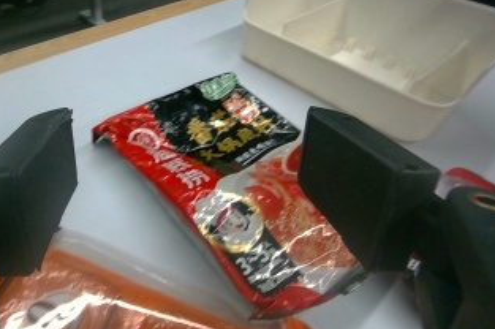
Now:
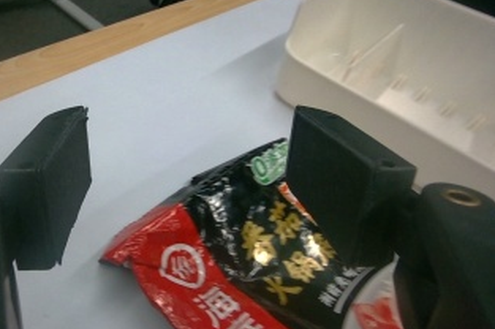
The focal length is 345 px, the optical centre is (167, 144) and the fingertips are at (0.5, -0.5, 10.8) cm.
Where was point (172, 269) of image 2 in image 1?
[137, 140]
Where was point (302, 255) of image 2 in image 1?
[231, 139]
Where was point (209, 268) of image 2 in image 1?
[163, 143]
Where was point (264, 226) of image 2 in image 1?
[206, 122]
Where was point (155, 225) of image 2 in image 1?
[126, 114]
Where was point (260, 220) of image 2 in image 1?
[203, 118]
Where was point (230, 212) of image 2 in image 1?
[181, 113]
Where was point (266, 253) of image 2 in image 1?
[204, 137]
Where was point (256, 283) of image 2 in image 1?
[195, 152]
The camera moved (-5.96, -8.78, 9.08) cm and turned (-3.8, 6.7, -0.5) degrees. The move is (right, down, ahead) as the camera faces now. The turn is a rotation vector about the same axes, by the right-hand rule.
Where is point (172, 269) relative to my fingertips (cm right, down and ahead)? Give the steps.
Same point in image 1: (137, 140)
Lens distortion: small
Corrected for the turn = (137, 140) rotated by (3.8, -6.7, 0.5) degrees = (96, 116)
Parallax in y = 116 − 269 = -153 px
Pixels from centre = 116 − 144 = -28 px
Depth = (focal length × move down − pixels from centre × move ahead) ÷ parallax = (345 × (-8.78) − (-28) × 9.08) ÷ (-153) = (-3029.1 − (-254.24)) ÷ (-153) = -2774.86 ÷ (-153) = 18.1 cm
Right of the camera = (x − centre x) × depth ÷ focal length = (172 − 167) × 18.1 ÷ 345 = 0.3 cm
Down from the camera = (y − centre y) × depth ÷ focal length = (269 − 144) × 18.1 ÷ 345 = 6.6 cm
Offset = (right, down, depth) − fingertips = (0.3, 6.6, 18.1) − (0.5, -0.5, 10.8) = (-0.2, 7.1, 7.3) cm
Between the fingers? no
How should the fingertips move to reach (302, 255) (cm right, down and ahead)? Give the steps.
Same point in image 1: (231, 139)
Lens distortion: small
Corrected for the turn = (231, 139) rotated by (3.8, -6.7, 0.5) degrees = (190, 117)
Parallax in y = 117 − 255 = -138 px
Pixels from centre = 117 − 144 = -27 px
Depth = (focal length × move down − pixels from centre × move ahead) ÷ parallax = (345 × (-8.78) − (-27) × 9.08) ÷ (-138) = (-3029.1 − (-245.16)) ÷ (-138) = -2783.94 ÷ (-138) = 20.2 cm
Right of the camera = (x − centre x) × depth ÷ focal length = (302 − 167) × 20.2 ÷ 345 = 7.9 cm
Down from the camera = (y − centre y) × depth ÷ focal length = (255 − 144) × 20.2 ÷ 345 = 6.5 cm
Offset = (right, down, depth) − fingertips = (7.9, 6.5, 20.2) − (0.5, -0.5, 10.8) = (7.4, 7.0, 9.4) cm
Between the fingers? no
